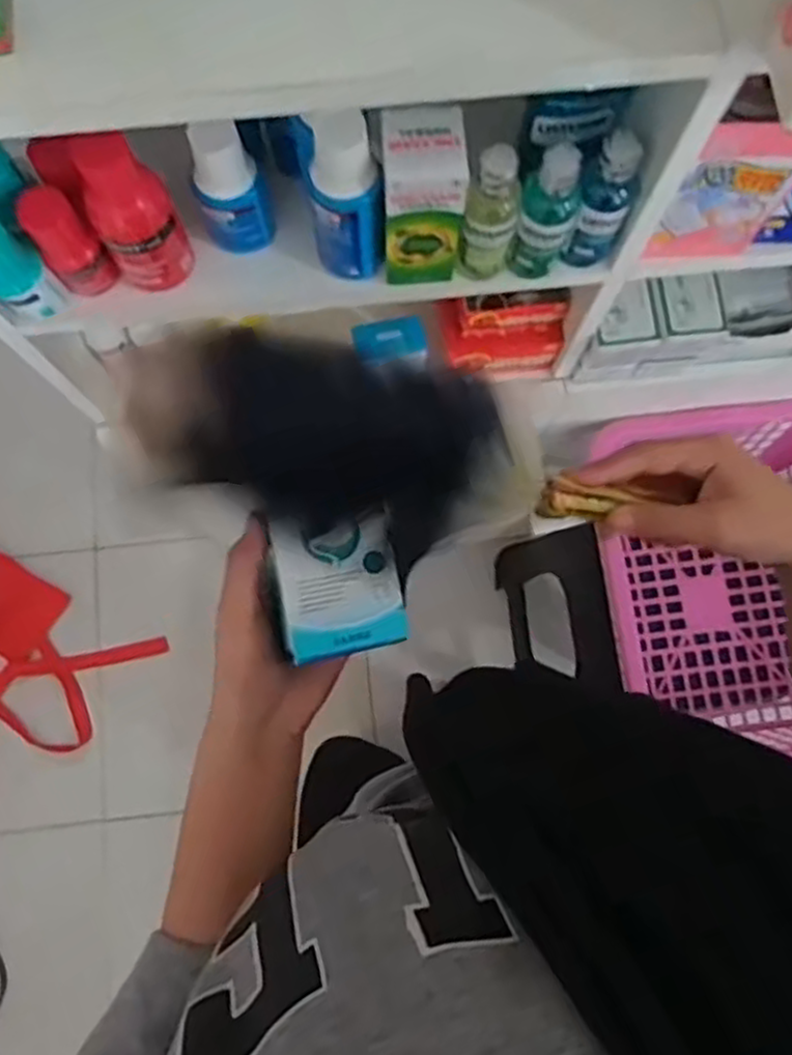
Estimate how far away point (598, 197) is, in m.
0.539
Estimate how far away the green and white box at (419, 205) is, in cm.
54.0
